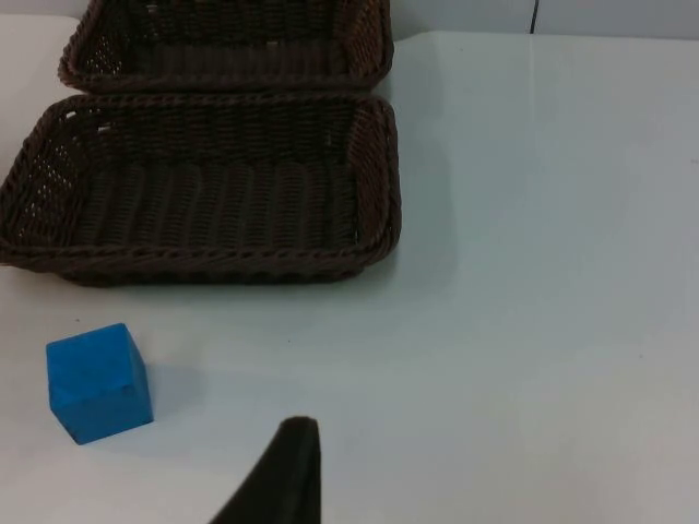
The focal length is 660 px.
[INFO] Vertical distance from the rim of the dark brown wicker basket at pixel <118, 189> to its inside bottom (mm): 51 mm
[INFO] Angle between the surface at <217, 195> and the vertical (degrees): 89 degrees
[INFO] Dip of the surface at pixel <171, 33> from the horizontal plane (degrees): 74 degrees
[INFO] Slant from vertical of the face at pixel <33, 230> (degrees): 21 degrees
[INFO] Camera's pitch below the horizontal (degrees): 48 degrees
